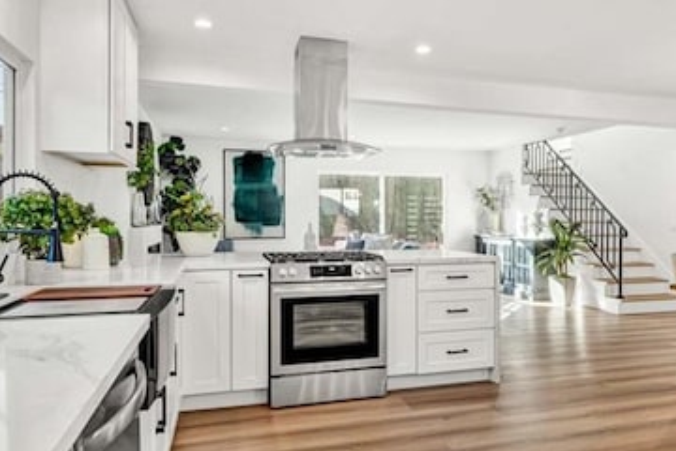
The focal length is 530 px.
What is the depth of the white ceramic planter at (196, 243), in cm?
368.0
